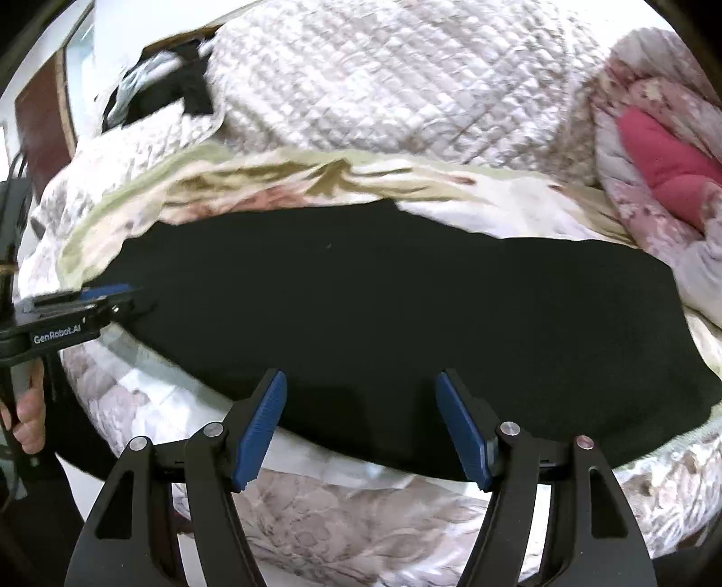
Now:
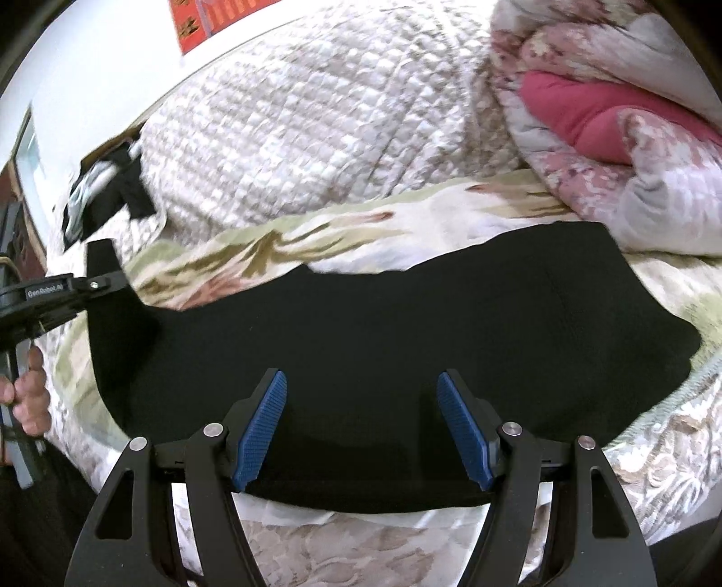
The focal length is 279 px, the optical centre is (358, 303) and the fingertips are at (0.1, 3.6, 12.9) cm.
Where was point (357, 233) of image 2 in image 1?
[442, 188]
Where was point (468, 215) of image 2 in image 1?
[553, 210]
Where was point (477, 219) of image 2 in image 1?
[562, 217]
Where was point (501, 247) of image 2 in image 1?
[585, 251]
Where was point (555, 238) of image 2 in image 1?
[630, 261]
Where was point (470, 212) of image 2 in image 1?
[556, 208]
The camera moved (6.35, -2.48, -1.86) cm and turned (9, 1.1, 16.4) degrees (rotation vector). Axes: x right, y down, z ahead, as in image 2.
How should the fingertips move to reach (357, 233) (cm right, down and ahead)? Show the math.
Same point in image 1: (442, 188)
Lens distortion: too large to triangulate
Depth by eye ≈ 35.4 cm
Right of the camera = (x - centre x) × depth / focal length = (357 - 358) × 35.4 / 279 = -0.1 cm
Down from the camera = (y - centre y) × depth / focal length = (233 - 303) × 35.4 / 279 = -8.9 cm
From the fingertips = (right, down, depth) - fingertips = (-0.1, -8.9, 35.4) - (0.1, 3.6, 12.9) = (-0.2, -12.5, 22.5) cm
Would closing now pinch that exact spot? no
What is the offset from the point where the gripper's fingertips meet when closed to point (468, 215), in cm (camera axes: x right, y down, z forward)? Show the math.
Same point in image 1: (553, 210)
Lens distortion: too large to triangulate
Depth by eye ≈ 30.1 cm
Right of the camera ≈ 13.0 cm
Down from the camera ≈ -10.4 cm
From the fingertips = (right, down, depth) - fingertips = (13.0, -10.4, 30.1) - (0.1, 3.6, 12.9) = (12.9, -14.0, 17.2) cm
Would closing now pinch that exact spot? no
